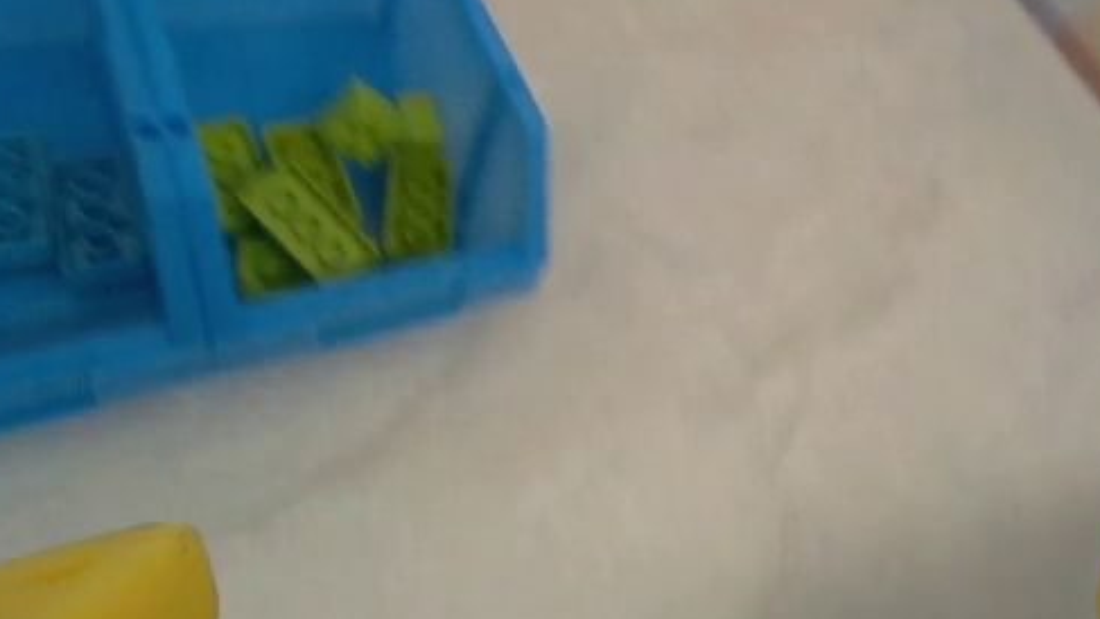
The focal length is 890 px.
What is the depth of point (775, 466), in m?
0.470
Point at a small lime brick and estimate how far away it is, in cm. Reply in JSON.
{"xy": [292, 211], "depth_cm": 42.3}
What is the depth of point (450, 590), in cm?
38.1
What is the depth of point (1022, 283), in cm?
61.7
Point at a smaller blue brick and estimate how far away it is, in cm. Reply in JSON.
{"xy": [1, 177], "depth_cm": 39.6}
